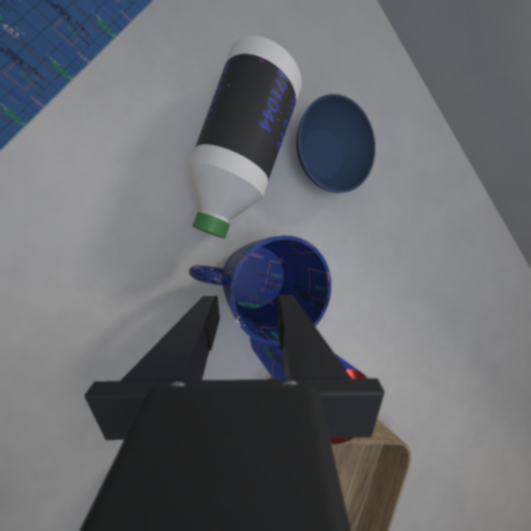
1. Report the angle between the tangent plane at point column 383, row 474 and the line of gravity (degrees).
around 0 degrees
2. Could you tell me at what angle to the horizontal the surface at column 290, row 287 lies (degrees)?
around 82 degrees
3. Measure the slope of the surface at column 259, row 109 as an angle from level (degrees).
around 1 degree
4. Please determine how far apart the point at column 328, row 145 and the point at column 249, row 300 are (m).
around 0.202 meters
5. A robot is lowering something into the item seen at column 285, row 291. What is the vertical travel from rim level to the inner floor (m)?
around 0.074 meters
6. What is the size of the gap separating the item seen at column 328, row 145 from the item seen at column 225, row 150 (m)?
around 0.013 meters
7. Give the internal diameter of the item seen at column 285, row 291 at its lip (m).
around 0.084 meters
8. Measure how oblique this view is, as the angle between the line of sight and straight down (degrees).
around 22 degrees
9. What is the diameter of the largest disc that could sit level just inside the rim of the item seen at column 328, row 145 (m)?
around 0.094 meters
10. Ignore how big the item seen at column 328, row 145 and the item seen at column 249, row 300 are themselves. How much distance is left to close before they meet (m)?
around 0.074 meters
